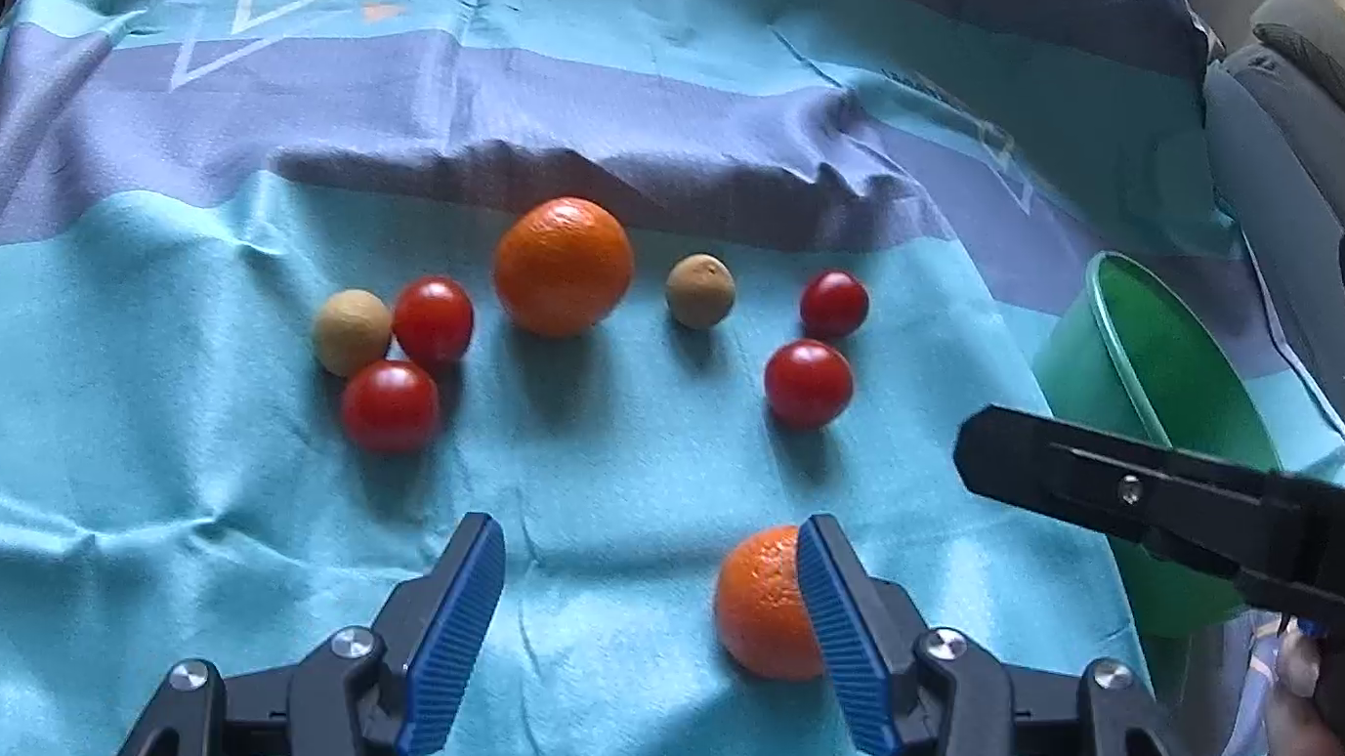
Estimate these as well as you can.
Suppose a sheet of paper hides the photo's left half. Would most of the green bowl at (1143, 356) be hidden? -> no
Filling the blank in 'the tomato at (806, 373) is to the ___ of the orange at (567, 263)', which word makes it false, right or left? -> left
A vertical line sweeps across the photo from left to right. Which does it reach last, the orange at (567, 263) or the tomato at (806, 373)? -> the tomato
